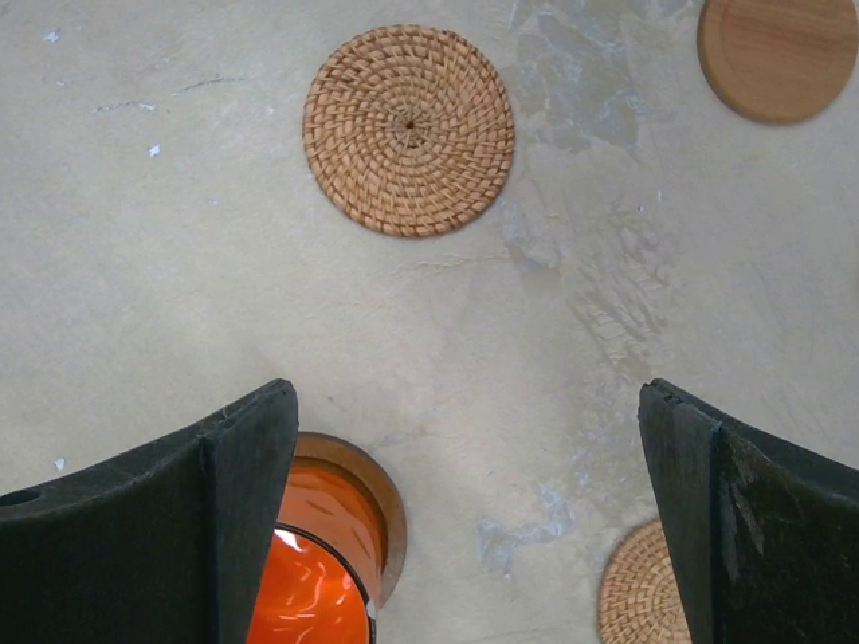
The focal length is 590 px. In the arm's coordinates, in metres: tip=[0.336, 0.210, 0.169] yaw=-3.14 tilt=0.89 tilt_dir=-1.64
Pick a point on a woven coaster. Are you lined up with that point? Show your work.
Woven coaster: pixel (410, 124)
Where the gripper would land if lowered straight down: (444, 358)
Offset right in the picture ≈ -0.018 m
Offset up in the picture ≈ 0.120 m
Picture right, in the arm's axes = (cos(yaw), sin(yaw)) = (cos(-3.14), sin(-3.14)) = (-1.000, -0.002)
Picture up, in the arm's axes = (-sin(yaw), cos(yaw)) = (0.002, -1.000)
Move = offset right × picture right + offset up × picture up = -0.018 × (-1.000, -0.002) + 0.120 × (0.002, -1.000) = (0.018, -0.120) m
New position = tip + move = (0.336, 0.210) + (0.018, -0.120) = (0.354, 0.090) m
Length of the move = √(0.018² + (-0.120)²) = 0.121 m
Lined up (within 0.02 m)? 0.121 ≥ 0.02, so no
